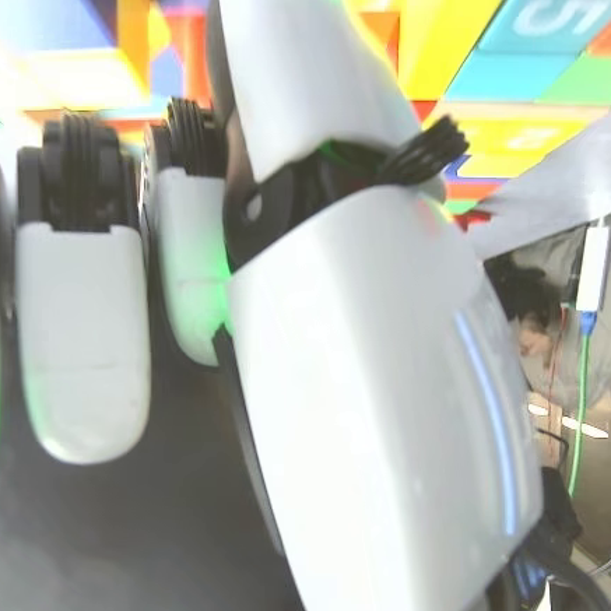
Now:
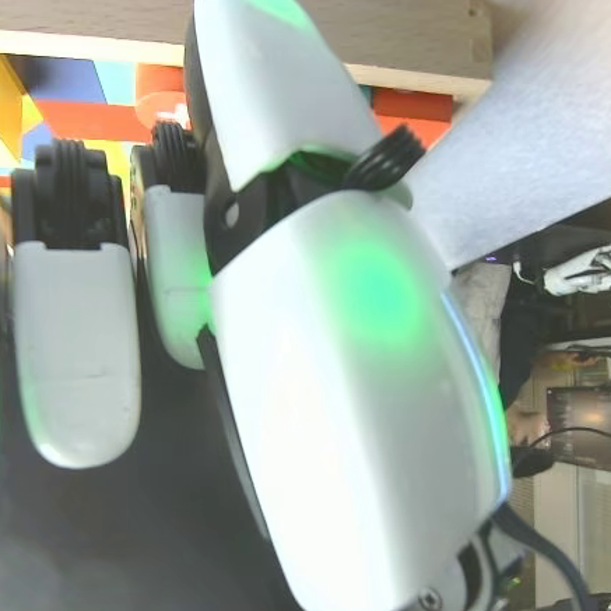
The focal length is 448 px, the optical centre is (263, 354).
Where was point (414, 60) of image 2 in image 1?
out of view
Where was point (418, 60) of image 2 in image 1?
out of view
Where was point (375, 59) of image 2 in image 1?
out of view
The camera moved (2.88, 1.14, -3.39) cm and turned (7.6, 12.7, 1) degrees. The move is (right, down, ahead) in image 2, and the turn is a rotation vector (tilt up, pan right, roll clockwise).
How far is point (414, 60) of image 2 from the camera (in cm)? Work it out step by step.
Match in image 1: out of view, so can't triangulate
Depth ≈ 13.4 cm
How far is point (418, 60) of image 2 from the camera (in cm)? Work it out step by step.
Match in image 1: out of view, so can't triangulate
Depth ≈ 13.5 cm
